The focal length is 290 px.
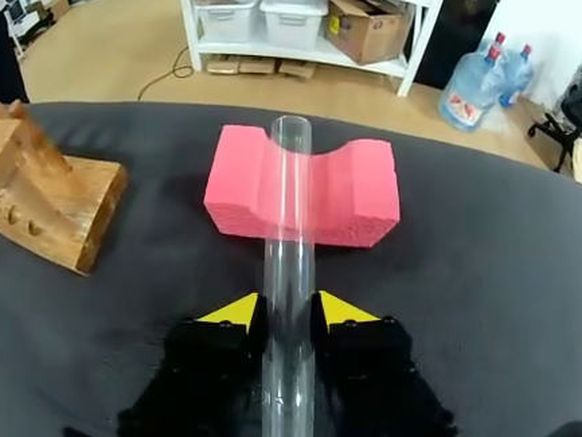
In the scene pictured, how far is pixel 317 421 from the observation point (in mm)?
98

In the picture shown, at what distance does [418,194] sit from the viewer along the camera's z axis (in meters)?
0.164

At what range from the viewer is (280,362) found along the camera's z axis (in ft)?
0.339

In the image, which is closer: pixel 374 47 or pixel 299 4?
pixel 299 4

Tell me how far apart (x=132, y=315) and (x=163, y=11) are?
2.631 meters

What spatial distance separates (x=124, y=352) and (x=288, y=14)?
4.345 feet

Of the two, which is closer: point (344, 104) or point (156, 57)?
point (344, 104)

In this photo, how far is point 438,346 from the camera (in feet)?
0.407

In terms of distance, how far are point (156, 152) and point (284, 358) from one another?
14.4 centimetres

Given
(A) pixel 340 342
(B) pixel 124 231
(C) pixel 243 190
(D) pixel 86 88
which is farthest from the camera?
(D) pixel 86 88

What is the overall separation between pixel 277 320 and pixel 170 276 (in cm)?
6.3

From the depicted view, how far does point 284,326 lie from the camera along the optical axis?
0.106 meters

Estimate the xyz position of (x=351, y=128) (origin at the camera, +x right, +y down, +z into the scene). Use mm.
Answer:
(42, -61, 185)

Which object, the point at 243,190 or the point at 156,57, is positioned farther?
the point at 156,57

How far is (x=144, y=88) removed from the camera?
51.05 inches

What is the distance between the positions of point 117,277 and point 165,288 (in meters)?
0.030

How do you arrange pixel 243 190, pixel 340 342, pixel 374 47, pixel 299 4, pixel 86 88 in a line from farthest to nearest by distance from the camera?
1. pixel 86 88
2. pixel 374 47
3. pixel 299 4
4. pixel 243 190
5. pixel 340 342

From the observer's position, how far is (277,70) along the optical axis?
136.0cm

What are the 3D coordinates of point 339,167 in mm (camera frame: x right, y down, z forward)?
(22, -23, 125)

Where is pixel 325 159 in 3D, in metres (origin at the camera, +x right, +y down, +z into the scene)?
(0.016, -0.027, 0.128)

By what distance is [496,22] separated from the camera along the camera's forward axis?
1116mm

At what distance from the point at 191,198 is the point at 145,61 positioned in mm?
1806

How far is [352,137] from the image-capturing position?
7.15 inches
